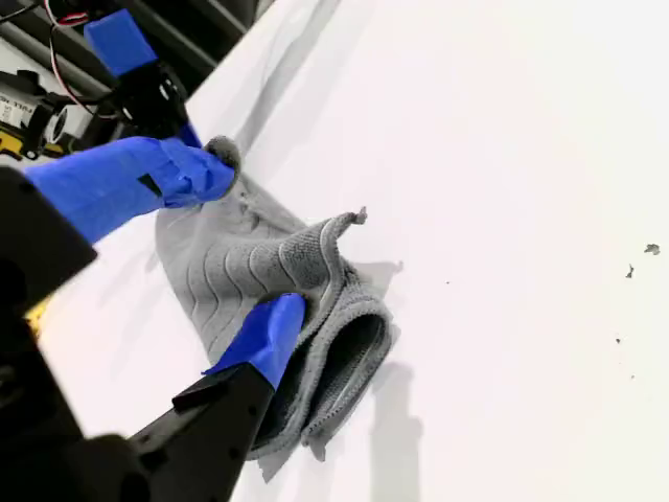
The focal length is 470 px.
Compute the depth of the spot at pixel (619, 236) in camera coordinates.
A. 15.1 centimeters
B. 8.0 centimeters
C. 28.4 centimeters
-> A. 15.1 centimeters
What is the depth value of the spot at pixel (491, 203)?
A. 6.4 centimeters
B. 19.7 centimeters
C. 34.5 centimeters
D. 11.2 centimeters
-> B. 19.7 centimeters
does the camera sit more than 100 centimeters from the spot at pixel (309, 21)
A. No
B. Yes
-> A. No
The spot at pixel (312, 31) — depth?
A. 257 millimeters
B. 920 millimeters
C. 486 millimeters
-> C. 486 millimeters
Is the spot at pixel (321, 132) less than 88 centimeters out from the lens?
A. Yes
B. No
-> A. Yes
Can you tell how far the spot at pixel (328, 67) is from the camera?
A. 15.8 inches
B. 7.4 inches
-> A. 15.8 inches
